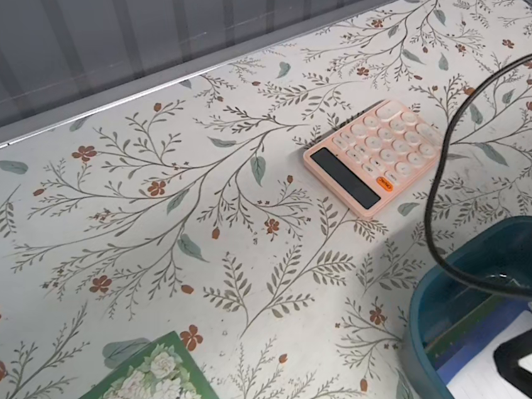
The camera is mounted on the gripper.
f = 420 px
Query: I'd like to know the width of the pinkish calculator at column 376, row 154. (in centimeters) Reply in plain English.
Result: The pinkish calculator at column 376, row 154 is approximately 8.9 cm in width.
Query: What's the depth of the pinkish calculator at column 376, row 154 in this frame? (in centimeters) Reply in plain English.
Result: Relative to the camera, the pinkish calculator at column 376, row 154 sits at a depth of 40.6 cm.
